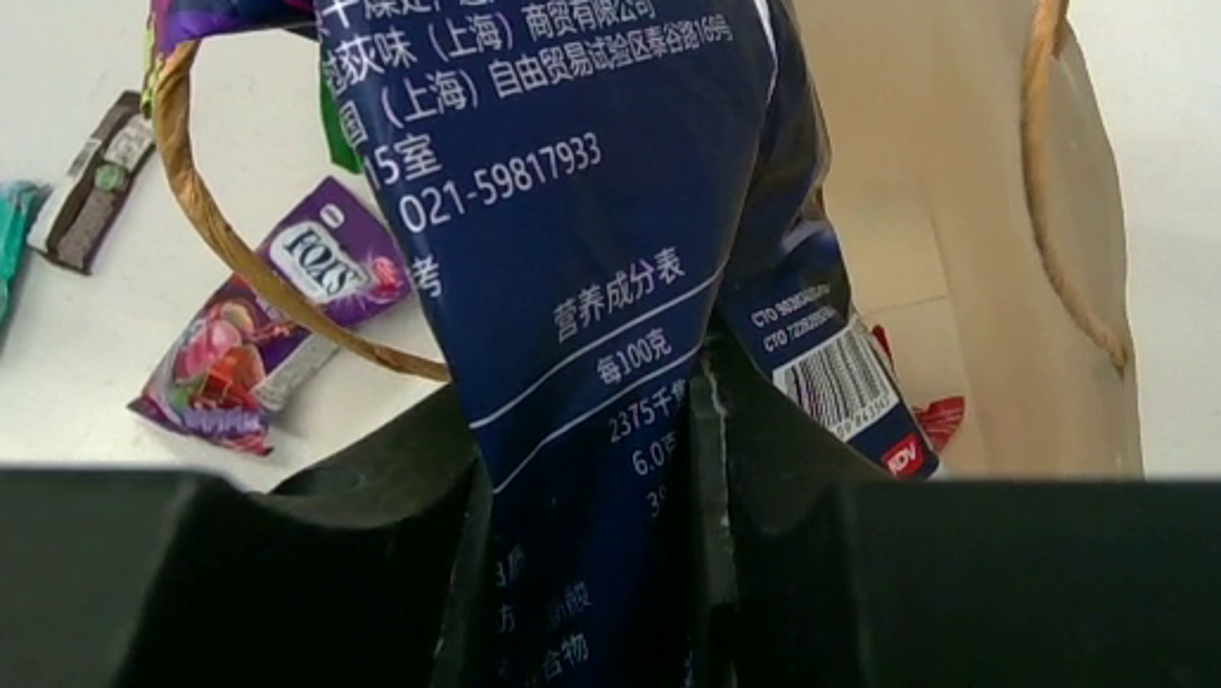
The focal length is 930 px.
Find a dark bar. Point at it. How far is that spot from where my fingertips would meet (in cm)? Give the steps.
Where the fingertips would meet: at (629, 312), depth: about 14.9 cm
Dark bar: at (96, 176), depth: about 63.2 cm
Ahead = object depth - fingertip depth = 63.2 - 14.9 = 48.3 cm
Right of the fingertips: about -38.7 cm
Down from the fingertips: about -3.8 cm
Total distance = sqrt(ahead^2 + right^2 + down^2) = sqrt(48.3^2 + (-38.7)^2 + (-3.8)^2) = 62.0 cm
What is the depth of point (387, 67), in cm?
7.4
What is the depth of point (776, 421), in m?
0.091
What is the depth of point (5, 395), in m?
0.601
